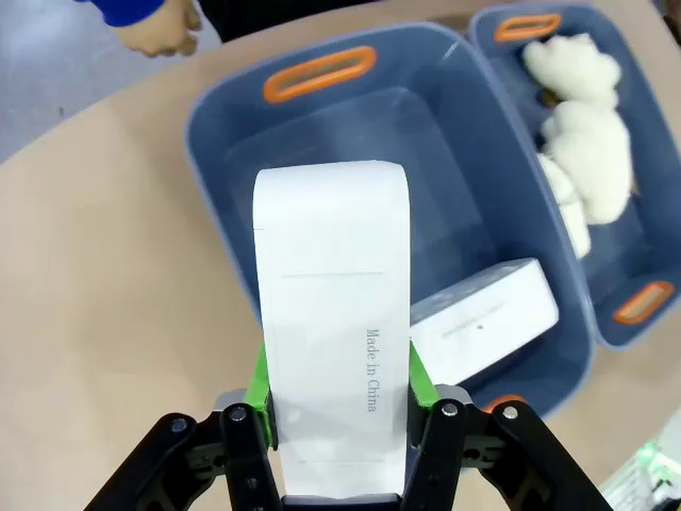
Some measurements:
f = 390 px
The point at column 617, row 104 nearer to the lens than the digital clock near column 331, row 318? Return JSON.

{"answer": false}

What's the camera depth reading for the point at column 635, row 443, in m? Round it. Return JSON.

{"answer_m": 0.35}

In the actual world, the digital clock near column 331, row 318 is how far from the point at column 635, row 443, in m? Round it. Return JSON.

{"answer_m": 0.49}

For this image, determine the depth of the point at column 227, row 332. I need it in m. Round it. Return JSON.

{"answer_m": 0.29}

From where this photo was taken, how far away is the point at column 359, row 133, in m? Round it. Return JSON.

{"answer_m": 0.30}

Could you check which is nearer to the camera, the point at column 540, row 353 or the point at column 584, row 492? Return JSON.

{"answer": "point at column 584, row 492"}

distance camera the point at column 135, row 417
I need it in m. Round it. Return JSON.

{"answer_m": 0.28}

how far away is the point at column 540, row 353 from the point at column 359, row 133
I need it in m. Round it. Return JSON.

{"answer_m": 0.23}

